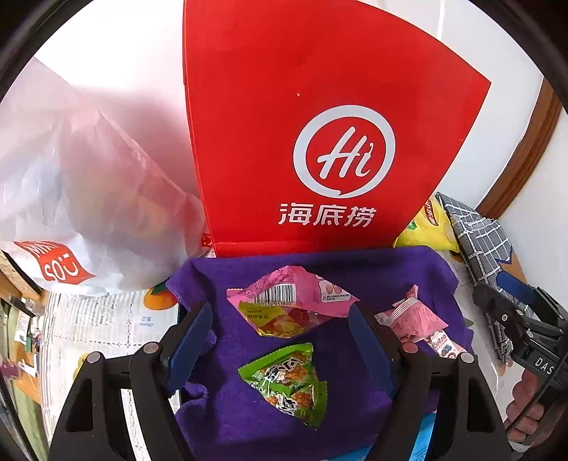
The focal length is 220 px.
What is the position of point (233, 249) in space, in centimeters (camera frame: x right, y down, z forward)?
(-4.8, 0.3, 22.5)

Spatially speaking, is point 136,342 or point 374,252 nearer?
point 136,342

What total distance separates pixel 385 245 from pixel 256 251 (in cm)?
16.0

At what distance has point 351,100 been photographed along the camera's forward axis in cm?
11.3

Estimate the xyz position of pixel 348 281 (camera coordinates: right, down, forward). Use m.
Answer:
(0.083, 0.043, 0.255)

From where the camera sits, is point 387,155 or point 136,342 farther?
point 136,342

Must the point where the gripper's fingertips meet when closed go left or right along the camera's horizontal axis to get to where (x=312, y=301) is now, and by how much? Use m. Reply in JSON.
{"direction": "right", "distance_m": 0.027}

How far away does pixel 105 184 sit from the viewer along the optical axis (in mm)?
119

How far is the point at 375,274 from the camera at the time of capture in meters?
0.264

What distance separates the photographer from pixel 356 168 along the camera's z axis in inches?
6.25

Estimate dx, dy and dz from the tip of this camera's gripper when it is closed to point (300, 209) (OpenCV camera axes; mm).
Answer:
(19, -68, 61)

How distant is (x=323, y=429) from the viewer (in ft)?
0.502

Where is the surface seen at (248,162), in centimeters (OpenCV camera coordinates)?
(-2.2, -6.0, 14.6)

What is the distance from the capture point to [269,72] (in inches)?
3.72

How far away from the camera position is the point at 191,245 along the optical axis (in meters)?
0.234

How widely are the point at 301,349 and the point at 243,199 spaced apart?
14.5cm

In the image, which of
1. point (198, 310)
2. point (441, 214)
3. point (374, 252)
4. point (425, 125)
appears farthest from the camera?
point (441, 214)

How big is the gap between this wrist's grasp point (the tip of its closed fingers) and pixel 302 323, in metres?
0.059

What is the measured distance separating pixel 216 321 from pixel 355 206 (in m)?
0.180

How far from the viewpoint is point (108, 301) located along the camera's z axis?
20.4cm

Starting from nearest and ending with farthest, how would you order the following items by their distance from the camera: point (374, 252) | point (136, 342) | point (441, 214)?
point (136, 342) → point (374, 252) → point (441, 214)

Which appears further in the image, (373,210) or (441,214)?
(441,214)

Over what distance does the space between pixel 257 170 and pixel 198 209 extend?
135mm

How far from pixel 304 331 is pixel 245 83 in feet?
0.638

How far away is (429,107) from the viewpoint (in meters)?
0.109

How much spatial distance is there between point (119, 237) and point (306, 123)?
6.49 inches

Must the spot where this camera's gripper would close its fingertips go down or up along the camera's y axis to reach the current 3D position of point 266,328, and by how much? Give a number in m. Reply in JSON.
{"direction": "down", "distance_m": 0.034}
